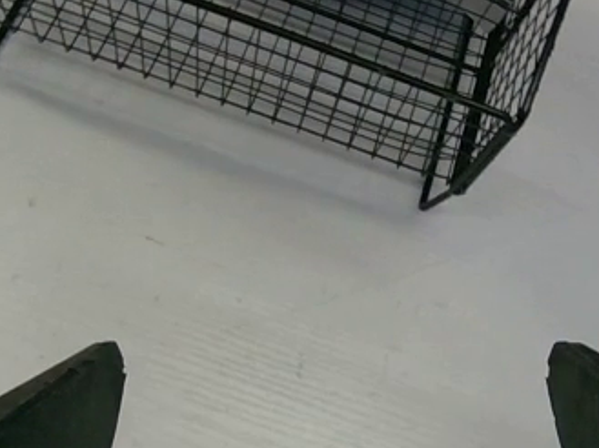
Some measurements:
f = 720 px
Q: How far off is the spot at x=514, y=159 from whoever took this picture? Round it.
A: Roughly 0.41 m.
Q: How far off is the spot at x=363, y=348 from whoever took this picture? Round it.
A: Roughly 0.36 m.
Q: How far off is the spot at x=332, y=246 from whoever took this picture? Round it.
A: Roughly 0.38 m.
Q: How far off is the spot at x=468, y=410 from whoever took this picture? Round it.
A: Roughly 0.36 m.
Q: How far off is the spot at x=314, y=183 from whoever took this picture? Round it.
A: Roughly 0.39 m.
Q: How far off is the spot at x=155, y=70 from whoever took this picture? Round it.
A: Roughly 0.40 m.
